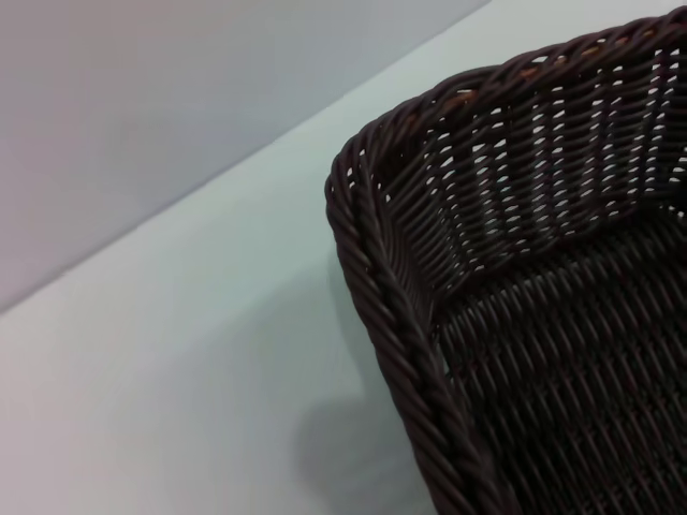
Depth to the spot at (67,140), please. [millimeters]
about 464 millimetres
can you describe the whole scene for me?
a dark brown woven basket sits on a plain white surface, with its rim and one corner in view and the rest cut off by the edge of the photo. the part of the basket that's visible looks empty. behind it there's a pale greyish area, and soft shadows fall on the white surface.
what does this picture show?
it shows a close view of part of a dark brown wicker basket on a white surface.
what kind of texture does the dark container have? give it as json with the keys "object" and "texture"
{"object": "dark container", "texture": "woven"}
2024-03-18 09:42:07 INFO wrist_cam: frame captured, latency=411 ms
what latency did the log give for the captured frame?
the log gave a latency of 411 ms.
